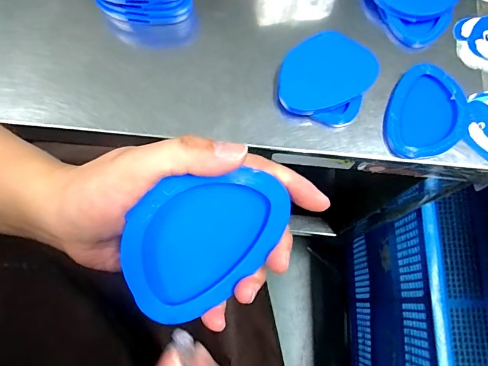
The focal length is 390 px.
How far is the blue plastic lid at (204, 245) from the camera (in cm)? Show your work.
Endpoints: (121, 237), (281, 237)
True size ≈ 8.4 cm
Size in pixels = 281 - 121 = 160 px
Depth = focal length * true size / size in pixels = 390 * 8.4 / 160 = 20.5 cm
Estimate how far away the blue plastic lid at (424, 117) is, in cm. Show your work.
Endpoints: (424, 63), (424, 158)
True size ≈ 9.0 cm
Size in pixels = 158 - 63 = 95 px
Depth = focal length * true size / size in pixels = 390 * 9.0 / 95 = 36.9 cm
